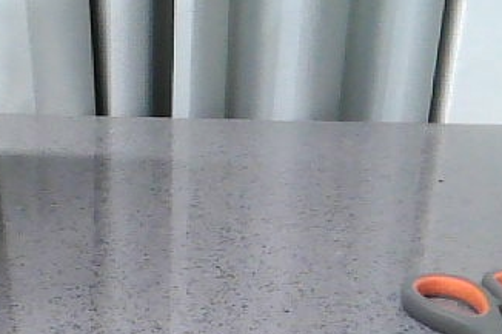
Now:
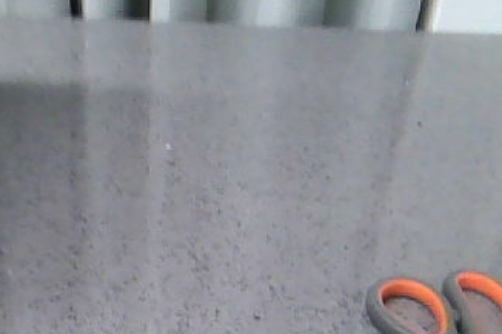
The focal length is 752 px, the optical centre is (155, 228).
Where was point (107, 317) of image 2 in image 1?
[129, 310]
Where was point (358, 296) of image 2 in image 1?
[392, 296]
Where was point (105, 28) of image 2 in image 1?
[128, 122]
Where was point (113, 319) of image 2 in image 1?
[135, 311]
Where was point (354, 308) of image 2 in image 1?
[390, 305]
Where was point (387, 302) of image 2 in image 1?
[423, 295]
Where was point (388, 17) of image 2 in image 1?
[401, 113]
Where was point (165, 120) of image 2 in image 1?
[187, 179]
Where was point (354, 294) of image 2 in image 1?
[388, 295]
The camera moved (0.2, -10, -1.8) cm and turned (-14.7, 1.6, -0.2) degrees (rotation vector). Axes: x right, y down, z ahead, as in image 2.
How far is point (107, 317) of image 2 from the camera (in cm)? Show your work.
In image 1: (129, 310)
Lens distortion: small
Corrected for the turn = (129, 310) rotated by (14.7, -1.6, 0.2) degrees = (108, 116)
Shift in y = 116 - 317 = -201 px
Pixels from centre = 116 - 228 = -112 px
Depth = (focal length * move down - pixels from centre * move ahead) / shift = (752 * (-10) - (-112) * (-1.8)) / (-201) = (-7520 - 201.6) / (-201) = -7721.6 / (-201) = 38.4 cm
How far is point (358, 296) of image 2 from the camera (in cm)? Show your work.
In image 1: (392, 296)
Lens distortion: small
Corrected for the turn = (392, 296) rotated by (14.7, -1.6, 0.2) degrees = (371, 103)
Shift in y = 103 - 296 = -193 px
Pixels from centre = 103 - 228 = -125 px
Depth = (focal length * move down - pixels from centre * move ahead) / shift = (752 * (-10) - (-125) * (-1.8)) / (-193) = (-7520 - 225) / (-193) = -7745 / (-193) = 40.1 cm
